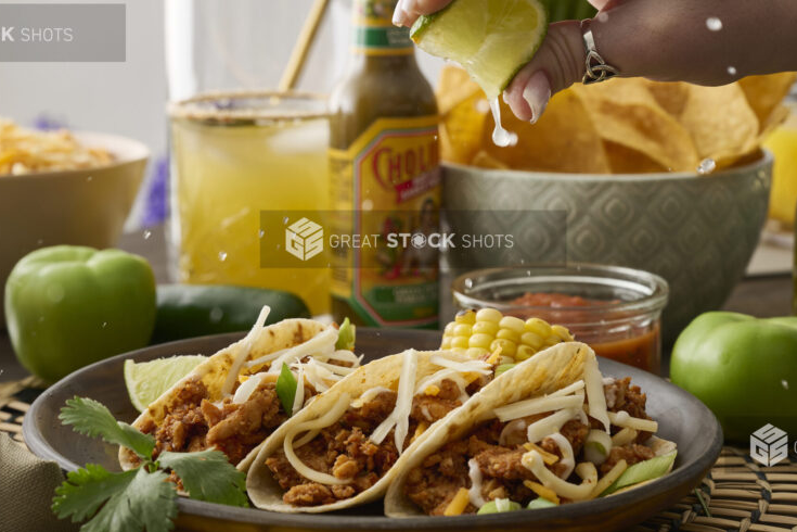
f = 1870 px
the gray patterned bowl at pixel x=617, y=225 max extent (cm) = 16.1
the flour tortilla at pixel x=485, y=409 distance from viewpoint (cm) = 70.8
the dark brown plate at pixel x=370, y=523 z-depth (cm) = 63.1
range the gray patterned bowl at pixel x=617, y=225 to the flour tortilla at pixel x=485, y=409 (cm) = 26.5
